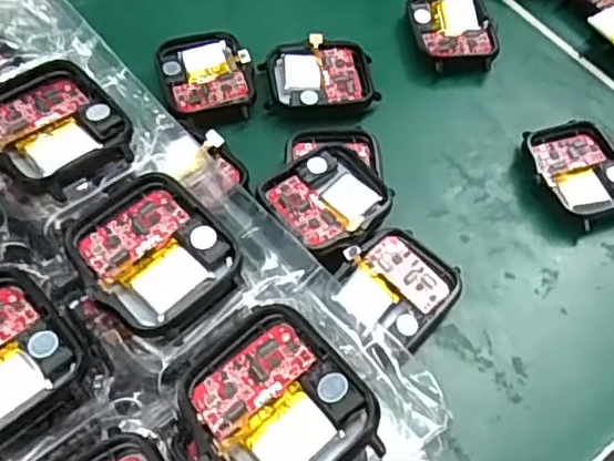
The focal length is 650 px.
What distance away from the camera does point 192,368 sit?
16.5 centimetres

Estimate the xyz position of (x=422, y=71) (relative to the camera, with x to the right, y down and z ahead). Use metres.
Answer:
(0.052, -0.072, 0.296)

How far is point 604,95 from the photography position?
0.970 ft

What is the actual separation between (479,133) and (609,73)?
75mm

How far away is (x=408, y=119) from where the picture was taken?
0.283m

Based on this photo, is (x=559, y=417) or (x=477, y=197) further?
(x=477, y=197)

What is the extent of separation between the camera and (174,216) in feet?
0.619

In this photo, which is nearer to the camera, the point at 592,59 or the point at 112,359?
the point at 112,359

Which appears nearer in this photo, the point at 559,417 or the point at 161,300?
the point at 161,300

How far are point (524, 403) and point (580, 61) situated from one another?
0.558 ft

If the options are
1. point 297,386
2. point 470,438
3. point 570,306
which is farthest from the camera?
point 570,306

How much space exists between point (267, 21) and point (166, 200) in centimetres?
14.7

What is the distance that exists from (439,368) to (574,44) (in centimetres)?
18.0

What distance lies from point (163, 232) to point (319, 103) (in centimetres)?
11.3

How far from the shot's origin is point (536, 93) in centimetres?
29.5

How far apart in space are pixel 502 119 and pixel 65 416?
214 millimetres

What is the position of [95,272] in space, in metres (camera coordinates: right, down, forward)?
(-0.057, 0.011, 0.178)

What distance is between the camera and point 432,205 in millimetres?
261

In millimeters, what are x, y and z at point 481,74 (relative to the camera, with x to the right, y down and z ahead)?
(79, -70, 296)

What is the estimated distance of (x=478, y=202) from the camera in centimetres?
26.3

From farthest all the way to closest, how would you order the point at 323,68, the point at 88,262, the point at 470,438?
the point at 323,68 → the point at 470,438 → the point at 88,262

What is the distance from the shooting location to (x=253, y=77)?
278 mm

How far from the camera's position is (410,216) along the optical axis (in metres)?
0.258
